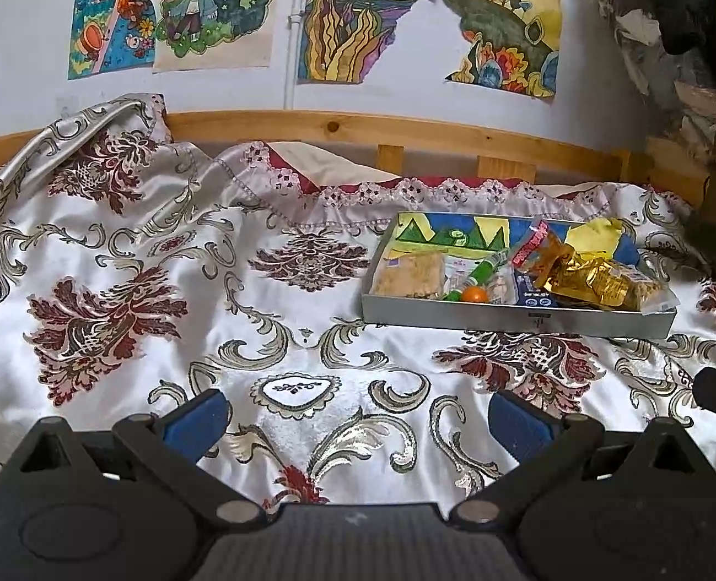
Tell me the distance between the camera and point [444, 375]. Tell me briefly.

The camera is separated from point [444, 375] by 32.0 cm.

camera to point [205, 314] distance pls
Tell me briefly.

The depth at point [205, 314] is 36.5 cm.

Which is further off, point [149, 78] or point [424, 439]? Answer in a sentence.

Between point [149, 78] and point [424, 439], the object deeper in the scene is point [149, 78].

